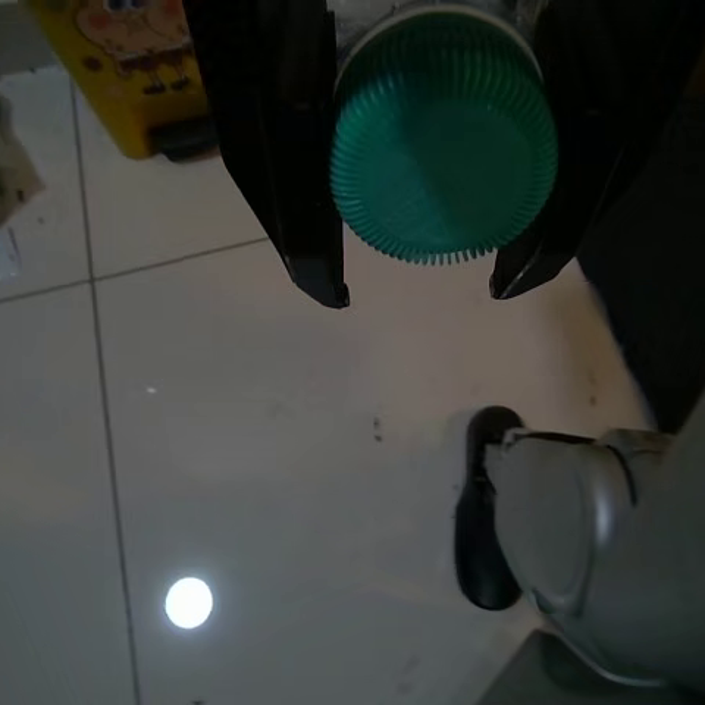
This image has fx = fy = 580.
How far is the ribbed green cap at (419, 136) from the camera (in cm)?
7.1
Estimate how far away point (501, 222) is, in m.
0.076
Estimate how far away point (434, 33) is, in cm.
6.7
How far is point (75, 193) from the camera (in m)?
0.690
